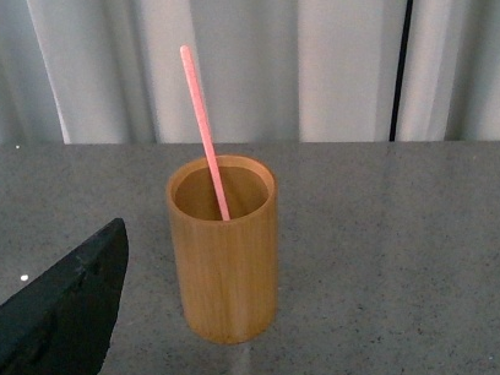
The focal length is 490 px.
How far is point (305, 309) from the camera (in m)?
0.416
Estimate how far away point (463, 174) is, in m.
0.583
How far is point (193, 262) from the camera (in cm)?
34.9
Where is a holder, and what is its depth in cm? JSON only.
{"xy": [223, 250], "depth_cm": 33.4}
